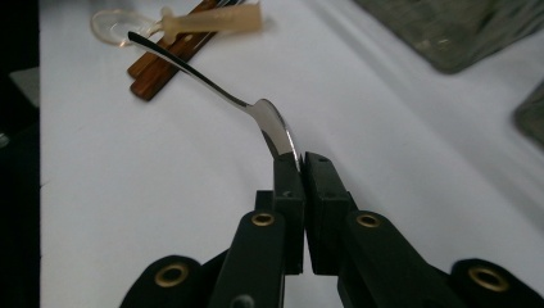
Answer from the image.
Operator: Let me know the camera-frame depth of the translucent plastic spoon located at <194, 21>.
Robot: 0.212 m
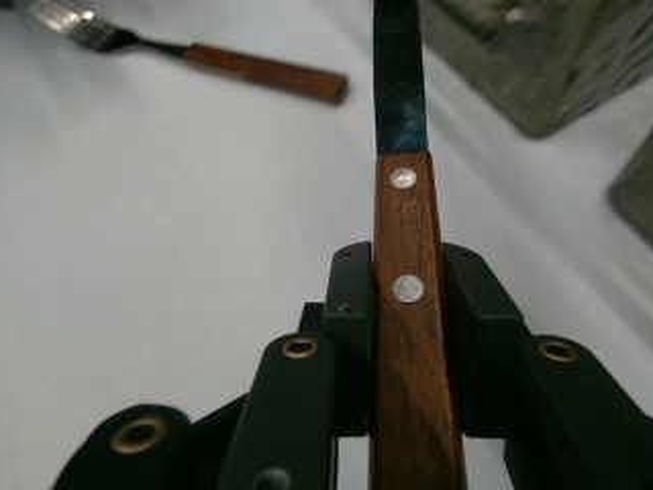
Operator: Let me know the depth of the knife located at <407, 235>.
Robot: 0.088 m
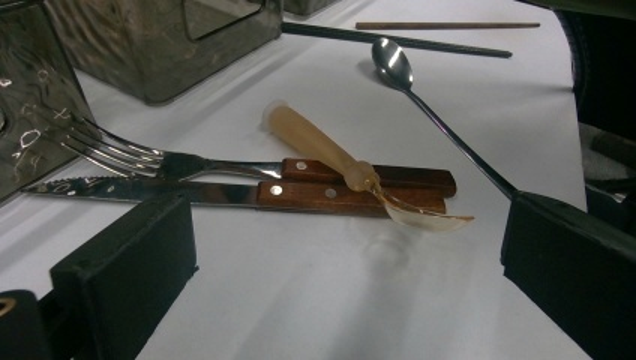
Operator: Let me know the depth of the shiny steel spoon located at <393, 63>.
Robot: 0.264 m
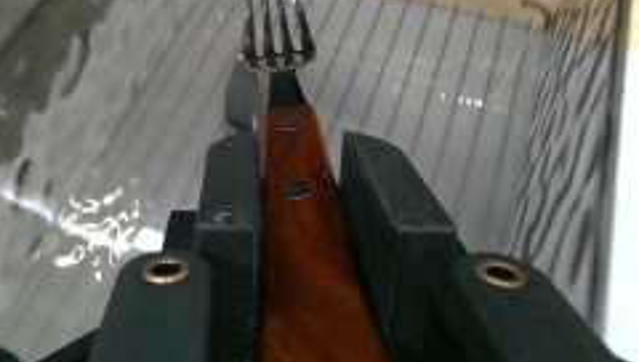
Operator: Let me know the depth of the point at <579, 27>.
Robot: 0.207 m
